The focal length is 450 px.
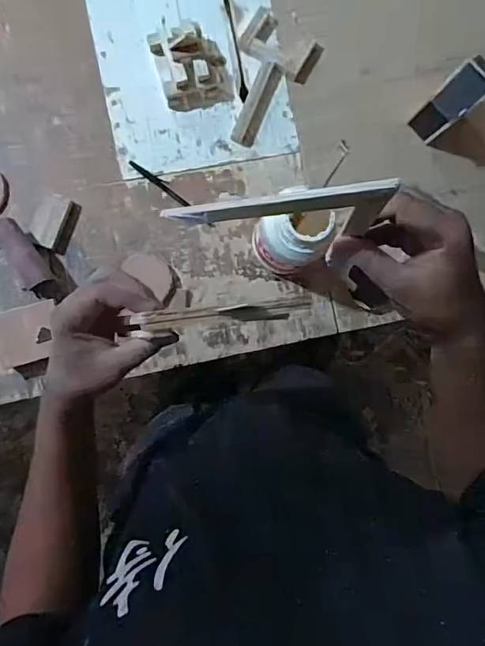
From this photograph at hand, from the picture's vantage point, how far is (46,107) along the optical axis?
2.153ft

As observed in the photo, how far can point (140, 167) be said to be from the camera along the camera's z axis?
667 millimetres

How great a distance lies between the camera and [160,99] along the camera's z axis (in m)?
0.670

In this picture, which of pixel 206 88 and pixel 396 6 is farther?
pixel 396 6

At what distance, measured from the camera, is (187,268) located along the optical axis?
67.4 cm

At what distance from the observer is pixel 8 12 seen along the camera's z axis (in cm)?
64.9

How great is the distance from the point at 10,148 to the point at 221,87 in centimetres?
32.0

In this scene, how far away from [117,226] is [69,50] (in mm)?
265

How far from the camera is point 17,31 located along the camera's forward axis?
650 millimetres

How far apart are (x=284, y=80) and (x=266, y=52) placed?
4.8 cm

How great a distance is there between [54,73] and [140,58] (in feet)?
0.414

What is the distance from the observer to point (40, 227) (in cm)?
63.1

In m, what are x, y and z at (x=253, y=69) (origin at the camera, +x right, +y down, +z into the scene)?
(0.017, -0.388, 0.692)

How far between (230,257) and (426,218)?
40.1cm

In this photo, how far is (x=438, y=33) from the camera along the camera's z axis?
2.394ft

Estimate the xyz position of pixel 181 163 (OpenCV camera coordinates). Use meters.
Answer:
(-0.092, -0.239, 0.681)

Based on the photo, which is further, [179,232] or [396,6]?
[396,6]

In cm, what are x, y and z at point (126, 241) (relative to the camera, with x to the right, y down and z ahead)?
(-17.1, -12.1, 66.9)

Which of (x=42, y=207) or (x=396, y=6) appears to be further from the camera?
(x=396, y=6)

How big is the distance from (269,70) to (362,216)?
1.553 feet

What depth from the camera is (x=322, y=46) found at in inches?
27.23
